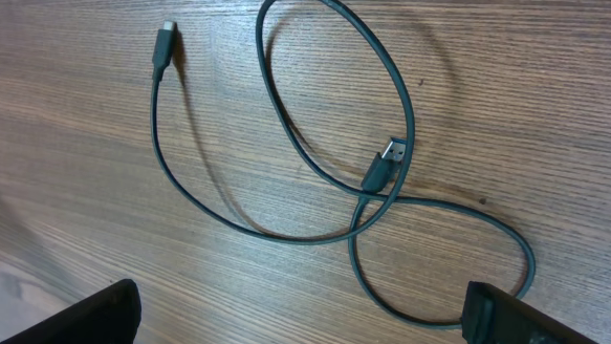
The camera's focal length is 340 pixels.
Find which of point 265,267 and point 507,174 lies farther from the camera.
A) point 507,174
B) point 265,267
B
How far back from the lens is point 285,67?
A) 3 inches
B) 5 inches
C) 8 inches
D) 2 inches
C
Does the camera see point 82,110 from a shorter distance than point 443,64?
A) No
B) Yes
A
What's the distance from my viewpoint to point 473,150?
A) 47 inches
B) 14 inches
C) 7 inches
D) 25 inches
C
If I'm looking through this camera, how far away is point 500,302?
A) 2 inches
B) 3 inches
B
